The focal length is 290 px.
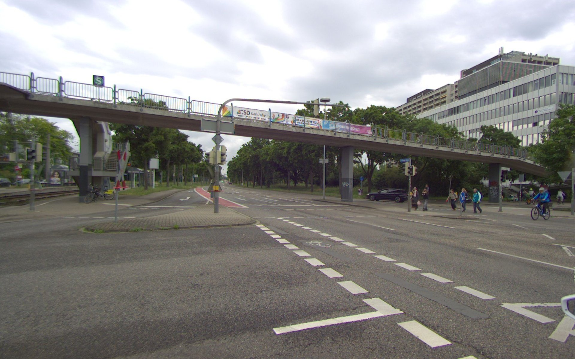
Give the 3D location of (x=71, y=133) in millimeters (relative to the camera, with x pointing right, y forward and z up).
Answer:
(-57369, 77474, 12214)

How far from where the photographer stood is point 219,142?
1391cm

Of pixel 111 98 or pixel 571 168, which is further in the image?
pixel 571 168

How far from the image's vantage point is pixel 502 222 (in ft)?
39.4

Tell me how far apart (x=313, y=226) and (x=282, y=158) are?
6607 centimetres

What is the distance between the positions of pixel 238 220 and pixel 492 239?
23.6 feet

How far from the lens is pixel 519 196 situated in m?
38.1

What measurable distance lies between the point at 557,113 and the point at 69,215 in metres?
33.8

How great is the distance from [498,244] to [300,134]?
1838 cm

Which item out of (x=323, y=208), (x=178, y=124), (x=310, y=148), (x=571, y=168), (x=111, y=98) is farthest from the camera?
(x=310, y=148)

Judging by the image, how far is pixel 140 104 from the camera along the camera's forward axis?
1827 centimetres

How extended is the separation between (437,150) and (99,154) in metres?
31.0

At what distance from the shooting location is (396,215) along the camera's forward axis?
13.6 m

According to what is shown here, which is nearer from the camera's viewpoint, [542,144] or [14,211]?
[14,211]

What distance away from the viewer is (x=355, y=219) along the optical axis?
11167 mm

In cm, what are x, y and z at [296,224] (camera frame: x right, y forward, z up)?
(21, 899, -127)

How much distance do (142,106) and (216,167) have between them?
8.17m

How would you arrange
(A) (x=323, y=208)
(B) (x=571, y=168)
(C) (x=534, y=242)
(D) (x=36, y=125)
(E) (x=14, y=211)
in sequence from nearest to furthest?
(C) (x=534, y=242) < (E) (x=14, y=211) < (A) (x=323, y=208) < (B) (x=571, y=168) < (D) (x=36, y=125)

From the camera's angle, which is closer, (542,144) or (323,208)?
(323,208)

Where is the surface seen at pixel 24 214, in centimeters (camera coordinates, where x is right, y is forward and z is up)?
(-900, 1000, -107)

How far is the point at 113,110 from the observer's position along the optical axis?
61.2 feet

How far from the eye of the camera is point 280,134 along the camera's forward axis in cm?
2384

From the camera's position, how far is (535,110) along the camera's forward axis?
6445cm
